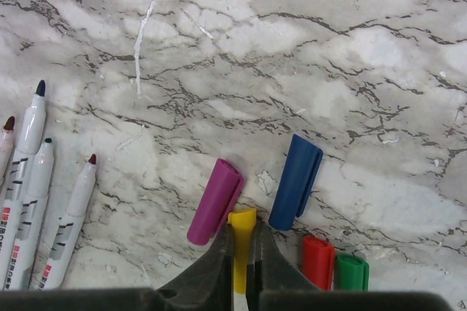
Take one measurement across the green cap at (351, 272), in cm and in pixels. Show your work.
Physical span ≈ 1.4 cm
Endpoints: (338, 272), (368, 272)
Apparent span = 368 - 338 = 30 px
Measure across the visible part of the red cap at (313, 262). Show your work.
Physical span ≈ 1.4 cm
Endpoints: (302, 262), (333, 264)
Apparent span = sqrt((333 - 302)^2 + (264 - 262)^2) = 31 px
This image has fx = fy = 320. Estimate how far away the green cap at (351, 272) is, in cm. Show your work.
Distance from the camera = focal length * physical span / apparent span = 320 * 1.4 / 30 = 14.9 cm
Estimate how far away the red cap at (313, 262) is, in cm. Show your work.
Distance from the camera = focal length * physical span / apparent span = 320 * 1.4 / 31 = 14.5 cm
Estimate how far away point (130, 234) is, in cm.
16.5
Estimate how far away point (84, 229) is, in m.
0.17
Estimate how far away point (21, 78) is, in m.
0.15
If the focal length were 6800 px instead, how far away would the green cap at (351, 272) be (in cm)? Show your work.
Distance from the camera = focal length * physical span / apparent span = 6800 * 1.4 / 30 = 317.3 cm
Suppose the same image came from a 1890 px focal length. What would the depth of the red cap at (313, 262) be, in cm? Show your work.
Distance from the camera = focal length * physical span / apparent span = 1890 * 1.4 / 31 = 85.4 cm
